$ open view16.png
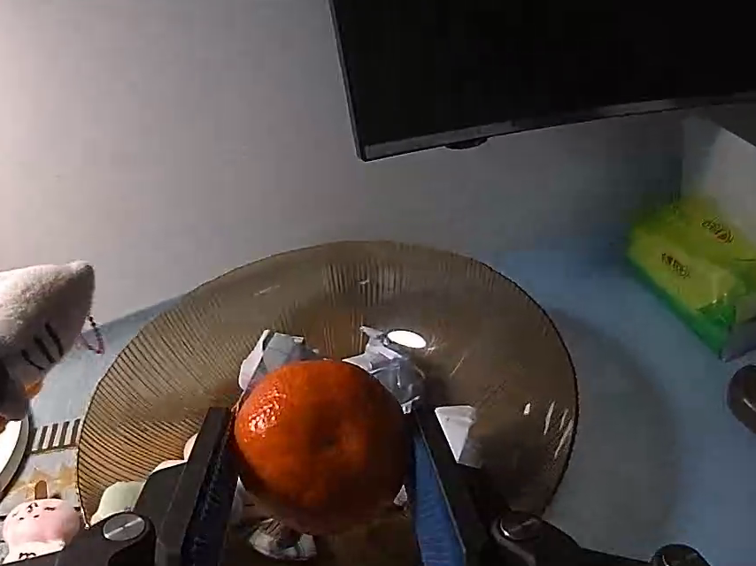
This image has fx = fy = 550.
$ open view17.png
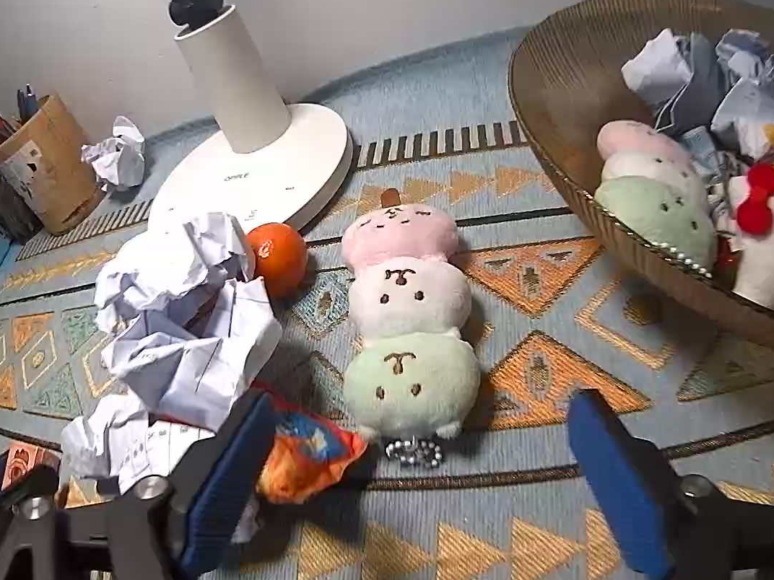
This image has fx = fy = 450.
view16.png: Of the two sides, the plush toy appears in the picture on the left.
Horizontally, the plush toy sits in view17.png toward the right.
